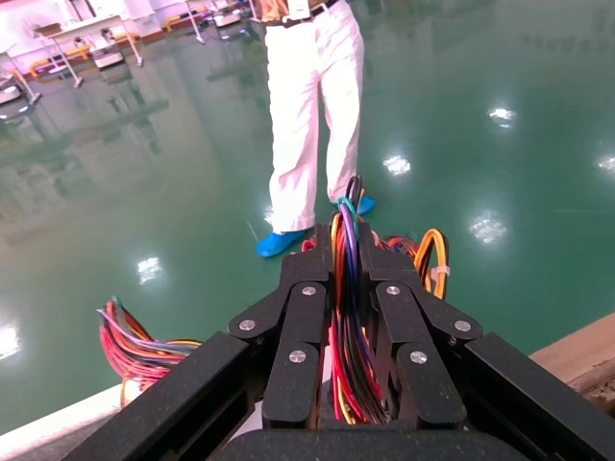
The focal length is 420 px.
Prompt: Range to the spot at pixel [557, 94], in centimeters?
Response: Around 248.6 cm

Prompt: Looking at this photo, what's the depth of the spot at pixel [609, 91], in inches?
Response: Around 93.3 in

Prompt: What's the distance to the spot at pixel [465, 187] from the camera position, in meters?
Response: Around 2.034 m

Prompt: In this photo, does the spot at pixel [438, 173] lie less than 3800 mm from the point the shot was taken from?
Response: Yep

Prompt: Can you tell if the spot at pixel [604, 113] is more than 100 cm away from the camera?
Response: Yep

